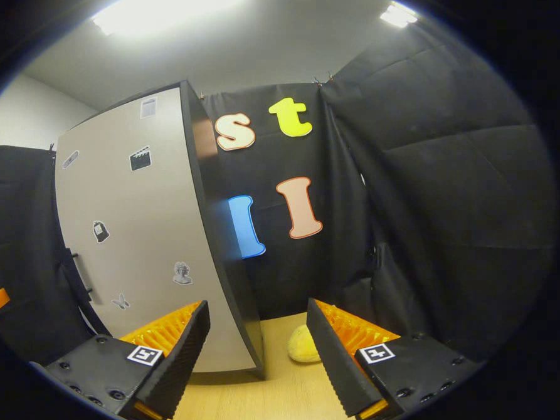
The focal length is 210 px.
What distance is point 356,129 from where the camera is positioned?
0.769 metres

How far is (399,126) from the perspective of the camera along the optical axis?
55.3cm

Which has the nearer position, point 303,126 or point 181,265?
point 181,265

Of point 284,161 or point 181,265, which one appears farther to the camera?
point 284,161

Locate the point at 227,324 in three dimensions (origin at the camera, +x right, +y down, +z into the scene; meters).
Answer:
(-0.110, 0.289, 0.364)

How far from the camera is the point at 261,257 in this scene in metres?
0.896

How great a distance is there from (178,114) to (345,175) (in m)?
0.783

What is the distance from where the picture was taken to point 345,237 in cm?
91.5

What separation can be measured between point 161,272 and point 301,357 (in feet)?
1.800

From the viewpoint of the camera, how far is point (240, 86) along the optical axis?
36.33 inches

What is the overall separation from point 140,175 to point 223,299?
32.9 cm

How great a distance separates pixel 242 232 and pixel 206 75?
1.117m

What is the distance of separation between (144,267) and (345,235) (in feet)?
2.744

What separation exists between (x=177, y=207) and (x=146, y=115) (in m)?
0.243

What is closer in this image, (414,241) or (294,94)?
(414,241)

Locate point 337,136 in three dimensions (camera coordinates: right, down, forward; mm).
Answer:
(296, -417, 911)

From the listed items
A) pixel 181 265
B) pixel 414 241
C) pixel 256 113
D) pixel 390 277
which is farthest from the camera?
pixel 256 113

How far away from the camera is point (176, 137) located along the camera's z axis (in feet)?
1.047

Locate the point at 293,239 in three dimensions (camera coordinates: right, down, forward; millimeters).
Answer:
(67, 155, 931)

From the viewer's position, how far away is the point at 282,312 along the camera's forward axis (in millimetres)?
911

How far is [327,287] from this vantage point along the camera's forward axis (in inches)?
38.09

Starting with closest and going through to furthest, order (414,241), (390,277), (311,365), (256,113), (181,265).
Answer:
1. (181,265)
2. (311,365)
3. (414,241)
4. (390,277)
5. (256,113)

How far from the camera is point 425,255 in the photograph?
53.6 cm
